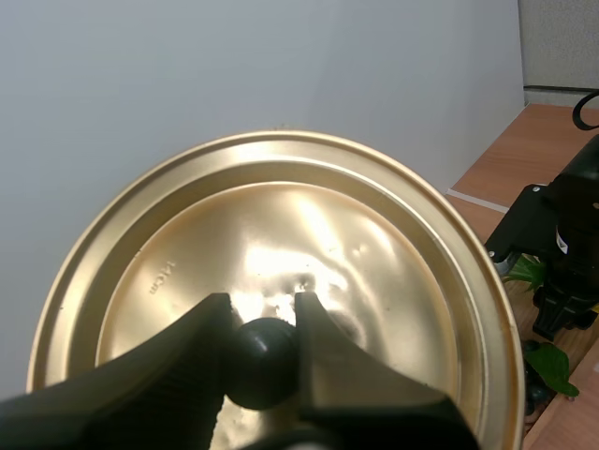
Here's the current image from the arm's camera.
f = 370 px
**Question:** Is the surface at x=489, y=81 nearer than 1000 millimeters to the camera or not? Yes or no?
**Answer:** yes

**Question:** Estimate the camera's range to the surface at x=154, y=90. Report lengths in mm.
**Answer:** approx. 323 millimeters

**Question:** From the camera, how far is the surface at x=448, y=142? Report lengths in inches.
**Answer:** approx. 24.6 inches

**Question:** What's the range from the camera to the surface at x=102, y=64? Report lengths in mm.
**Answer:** approx. 291 millimeters

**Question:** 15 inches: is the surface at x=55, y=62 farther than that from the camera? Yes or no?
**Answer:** no

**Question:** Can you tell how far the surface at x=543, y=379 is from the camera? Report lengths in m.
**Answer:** approx. 0.366 meters

